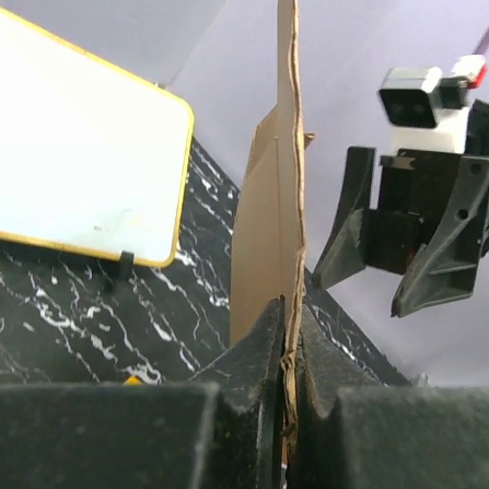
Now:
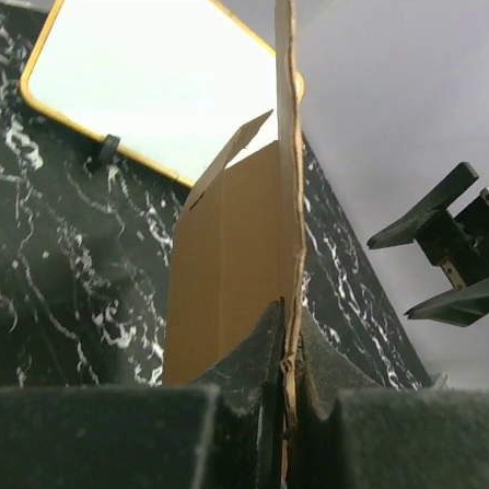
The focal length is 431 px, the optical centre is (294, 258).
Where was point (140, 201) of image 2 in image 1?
[22, 286]
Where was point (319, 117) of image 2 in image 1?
[229, 141]
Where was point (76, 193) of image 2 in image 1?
out of view
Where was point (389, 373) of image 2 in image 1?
hidden
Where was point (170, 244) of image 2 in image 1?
[71, 326]
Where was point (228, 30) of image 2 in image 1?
[85, 69]
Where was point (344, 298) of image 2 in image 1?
hidden
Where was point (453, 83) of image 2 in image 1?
[354, 77]
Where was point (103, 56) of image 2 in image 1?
out of view
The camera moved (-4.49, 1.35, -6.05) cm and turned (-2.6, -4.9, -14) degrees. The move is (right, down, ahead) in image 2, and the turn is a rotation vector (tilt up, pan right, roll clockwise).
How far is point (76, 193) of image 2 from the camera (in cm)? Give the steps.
Same point in image 1: out of view, so can't triangulate
Estimated depth ≈ 42.7 cm
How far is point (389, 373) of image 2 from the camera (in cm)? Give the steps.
Same point in image 1: hidden, so can't triangulate
Estimated depth ≈ 72.4 cm
